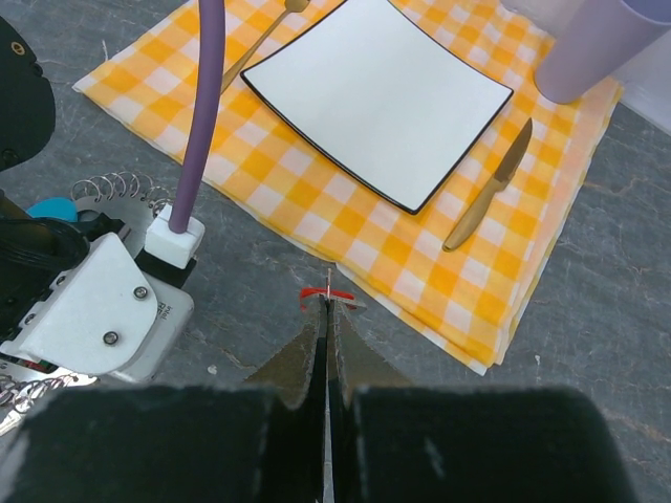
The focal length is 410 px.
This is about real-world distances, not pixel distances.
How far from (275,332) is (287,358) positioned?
9.81 inches

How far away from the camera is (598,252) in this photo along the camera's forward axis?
431 millimetres

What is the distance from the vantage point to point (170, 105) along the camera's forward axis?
0.380 meters

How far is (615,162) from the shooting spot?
484mm

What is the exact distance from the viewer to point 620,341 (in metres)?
0.398

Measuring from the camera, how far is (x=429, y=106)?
0.430 m

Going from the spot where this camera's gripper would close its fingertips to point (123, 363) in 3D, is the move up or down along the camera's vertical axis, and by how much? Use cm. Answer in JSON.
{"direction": "down", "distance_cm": 1.9}

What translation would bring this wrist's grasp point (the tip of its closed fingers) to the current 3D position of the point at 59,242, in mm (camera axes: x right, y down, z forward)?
(-116, -25, 26)

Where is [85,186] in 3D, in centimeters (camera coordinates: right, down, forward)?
(-21.1, -5.7, 34.6)

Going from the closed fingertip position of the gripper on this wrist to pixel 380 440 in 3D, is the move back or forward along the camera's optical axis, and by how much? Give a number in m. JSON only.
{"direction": "back", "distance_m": 0.118}

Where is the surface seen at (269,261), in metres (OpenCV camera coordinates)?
(-0.055, 0.008, 0.355)

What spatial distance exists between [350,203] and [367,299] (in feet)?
0.296

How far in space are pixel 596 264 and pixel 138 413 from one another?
0.487 metres

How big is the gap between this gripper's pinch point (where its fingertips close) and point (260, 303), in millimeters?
202

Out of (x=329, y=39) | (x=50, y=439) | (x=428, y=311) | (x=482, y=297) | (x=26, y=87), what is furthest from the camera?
(x=329, y=39)

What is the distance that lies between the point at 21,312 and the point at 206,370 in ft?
0.533

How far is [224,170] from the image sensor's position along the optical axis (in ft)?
1.203

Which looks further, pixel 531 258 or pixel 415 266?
pixel 531 258

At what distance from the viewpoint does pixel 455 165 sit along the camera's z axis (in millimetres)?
410

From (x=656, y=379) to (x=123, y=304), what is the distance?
470 mm

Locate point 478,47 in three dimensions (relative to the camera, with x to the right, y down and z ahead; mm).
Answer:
(177, -250, 496)

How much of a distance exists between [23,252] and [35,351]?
0.162 feet

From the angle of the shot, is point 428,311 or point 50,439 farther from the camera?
point 428,311

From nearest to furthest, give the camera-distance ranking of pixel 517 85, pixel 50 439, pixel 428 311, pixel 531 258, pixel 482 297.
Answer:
1. pixel 50 439
2. pixel 428 311
3. pixel 482 297
4. pixel 531 258
5. pixel 517 85

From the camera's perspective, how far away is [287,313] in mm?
342

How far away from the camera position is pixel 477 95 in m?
0.446

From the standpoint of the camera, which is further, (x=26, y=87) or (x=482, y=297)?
(x=482, y=297)
